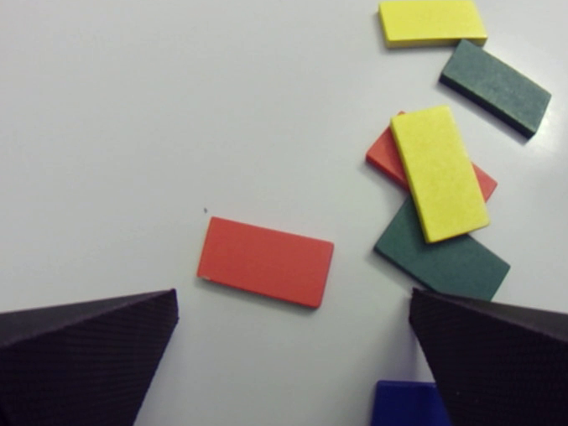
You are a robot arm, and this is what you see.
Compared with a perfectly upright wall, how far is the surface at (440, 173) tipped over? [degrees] Approximately 87 deg
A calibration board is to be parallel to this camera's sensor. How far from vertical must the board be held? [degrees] Approximately 75 deg
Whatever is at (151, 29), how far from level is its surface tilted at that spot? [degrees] Approximately 0 deg
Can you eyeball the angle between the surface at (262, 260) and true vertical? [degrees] Approximately 89 deg
